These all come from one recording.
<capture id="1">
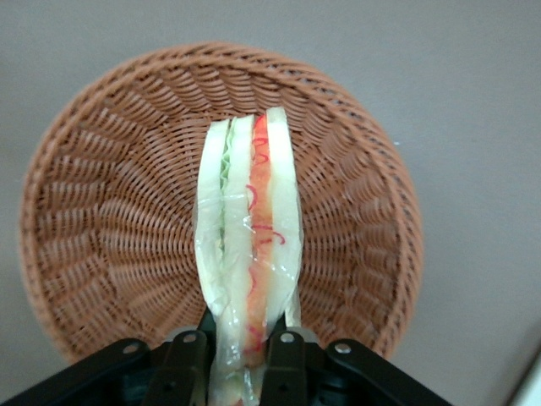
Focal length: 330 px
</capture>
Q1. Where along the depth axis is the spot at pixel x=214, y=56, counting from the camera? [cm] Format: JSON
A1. {"answer_cm": 21.2}

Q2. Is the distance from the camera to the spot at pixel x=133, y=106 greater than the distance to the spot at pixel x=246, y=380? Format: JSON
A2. {"answer": true}

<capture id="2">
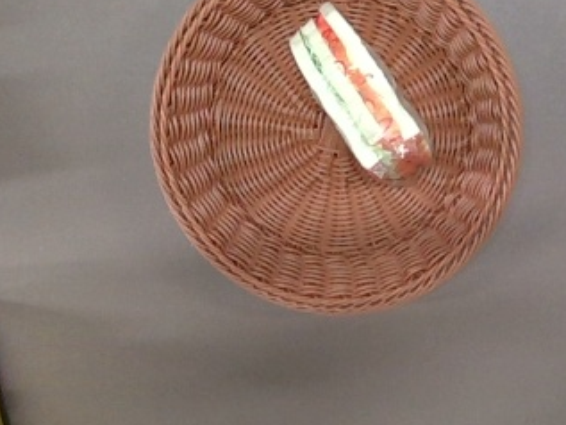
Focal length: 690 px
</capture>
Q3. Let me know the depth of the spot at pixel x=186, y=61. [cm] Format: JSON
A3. {"answer_cm": 56.2}

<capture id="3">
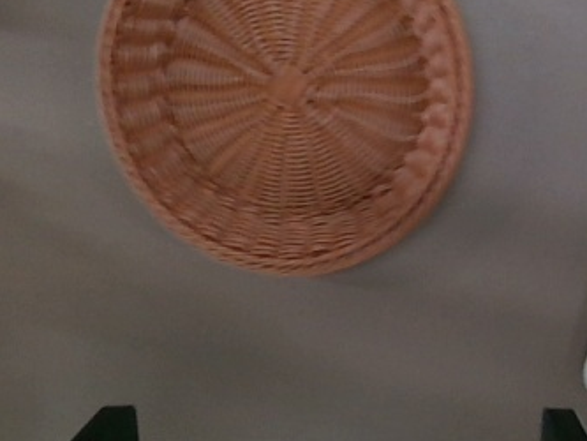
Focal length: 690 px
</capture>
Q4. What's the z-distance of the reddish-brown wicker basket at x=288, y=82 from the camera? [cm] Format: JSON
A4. {"answer_cm": 56.1}

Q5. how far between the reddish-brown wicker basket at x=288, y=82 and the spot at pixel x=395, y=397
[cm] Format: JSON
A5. {"answer_cm": 29.6}

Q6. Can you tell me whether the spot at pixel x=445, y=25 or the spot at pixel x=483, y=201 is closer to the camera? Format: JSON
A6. {"answer": "spot at pixel x=445, y=25"}

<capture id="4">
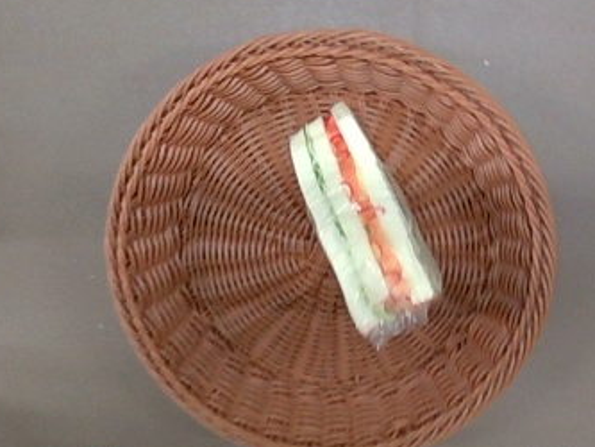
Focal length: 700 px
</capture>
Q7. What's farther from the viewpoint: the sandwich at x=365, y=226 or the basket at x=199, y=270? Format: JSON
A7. {"answer": "basket"}

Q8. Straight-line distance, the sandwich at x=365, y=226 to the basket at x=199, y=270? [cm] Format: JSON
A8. {"answer_cm": 16.0}

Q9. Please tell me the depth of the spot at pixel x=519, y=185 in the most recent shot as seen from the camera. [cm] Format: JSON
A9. {"answer_cm": 42.1}

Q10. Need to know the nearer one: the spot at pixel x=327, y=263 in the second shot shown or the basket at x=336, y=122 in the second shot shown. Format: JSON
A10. {"answer": "basket at x=336, y=122 in the second shot shown"}

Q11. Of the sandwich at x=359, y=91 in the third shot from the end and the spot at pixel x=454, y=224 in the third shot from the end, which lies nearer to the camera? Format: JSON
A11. {"answer": "sandwich at x=359, y=91 in the third shot from the end"}

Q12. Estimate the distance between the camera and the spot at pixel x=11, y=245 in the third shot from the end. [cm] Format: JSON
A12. {"answer_cm": 66.6}

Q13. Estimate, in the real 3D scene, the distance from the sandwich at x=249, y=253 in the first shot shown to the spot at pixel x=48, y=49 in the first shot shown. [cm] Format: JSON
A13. {"answer_cm": 26.4}

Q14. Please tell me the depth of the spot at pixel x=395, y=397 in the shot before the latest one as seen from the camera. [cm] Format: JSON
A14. {"answer_cm": 61.8}

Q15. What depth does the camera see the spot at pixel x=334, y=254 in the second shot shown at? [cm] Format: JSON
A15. {"answer_cm": 60.9}

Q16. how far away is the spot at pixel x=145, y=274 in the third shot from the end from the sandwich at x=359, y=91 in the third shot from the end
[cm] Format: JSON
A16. {"answer_cm": 27.8}

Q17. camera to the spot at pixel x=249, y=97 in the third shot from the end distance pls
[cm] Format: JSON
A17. {"answer_cm": 59.6}

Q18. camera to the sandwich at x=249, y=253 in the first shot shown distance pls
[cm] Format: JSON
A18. {"answer_cm": 14.5}

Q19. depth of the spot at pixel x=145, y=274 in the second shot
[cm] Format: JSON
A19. {"answer_cm": 65.3}

